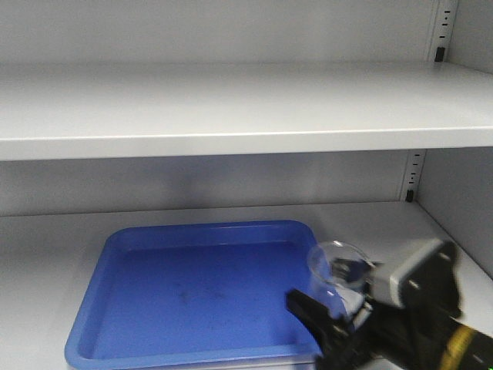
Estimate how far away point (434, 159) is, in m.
0.709
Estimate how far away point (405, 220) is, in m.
0.723
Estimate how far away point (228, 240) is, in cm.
63.8
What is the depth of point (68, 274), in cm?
57.9
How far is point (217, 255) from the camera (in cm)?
61.7
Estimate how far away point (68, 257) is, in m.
0.616
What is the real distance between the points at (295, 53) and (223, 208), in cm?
32.1
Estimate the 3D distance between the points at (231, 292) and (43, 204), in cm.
43.1
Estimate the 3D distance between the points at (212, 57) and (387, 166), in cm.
40.6
